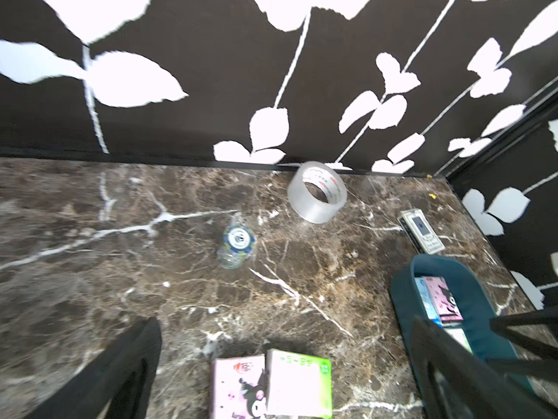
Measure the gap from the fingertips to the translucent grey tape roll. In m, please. Estimated at 0.391 m.
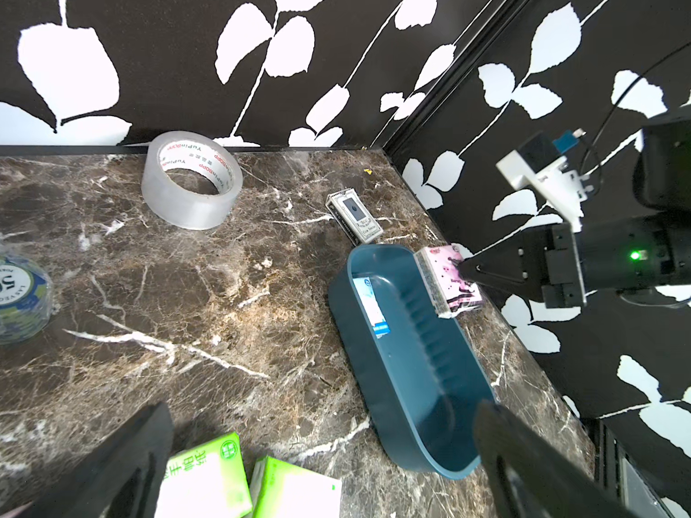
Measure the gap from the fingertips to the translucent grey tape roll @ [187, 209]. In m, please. Estimated at 0.283 m.
